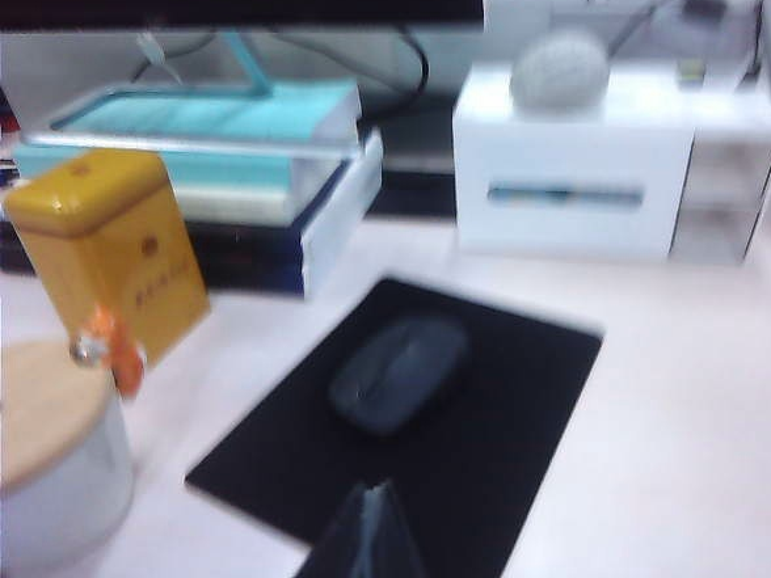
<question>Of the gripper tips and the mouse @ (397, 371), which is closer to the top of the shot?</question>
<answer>the mouse @ (397, 371)</answer>
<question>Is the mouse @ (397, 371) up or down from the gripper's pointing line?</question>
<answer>down</answer>
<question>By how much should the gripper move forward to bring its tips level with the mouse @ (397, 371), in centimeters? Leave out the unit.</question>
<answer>20.7</answer>
